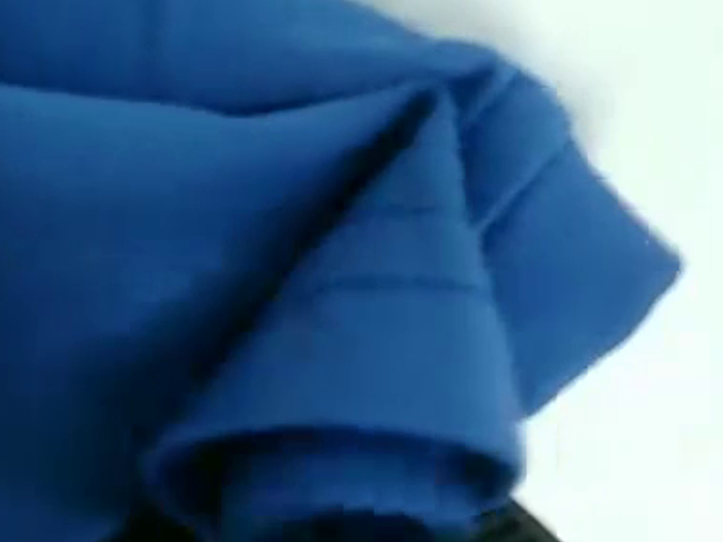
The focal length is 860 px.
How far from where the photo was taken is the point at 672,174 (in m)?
0.090

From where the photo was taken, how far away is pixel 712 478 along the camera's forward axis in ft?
0.364

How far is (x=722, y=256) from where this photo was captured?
0.309 feet

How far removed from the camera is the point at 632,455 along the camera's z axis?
0.110 m

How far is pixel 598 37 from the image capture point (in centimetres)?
8.3

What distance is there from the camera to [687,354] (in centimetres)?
10.1
